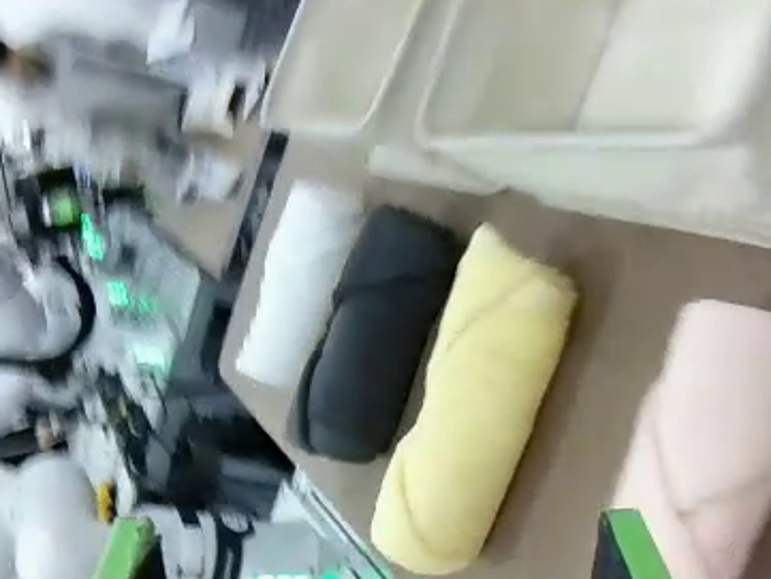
<question>To drop the yellow towel seen at 505,325 out of the shot soonest, which way should the camera pan, left or right?
(A) left (B) right</question>
<answer>A</answer>
<question>Where would you grab the yellow towel seen at 505,325, its right or left side, to pull it in toward the middle of the image?
(A) right (B) left</question>
<answer>B</answer>
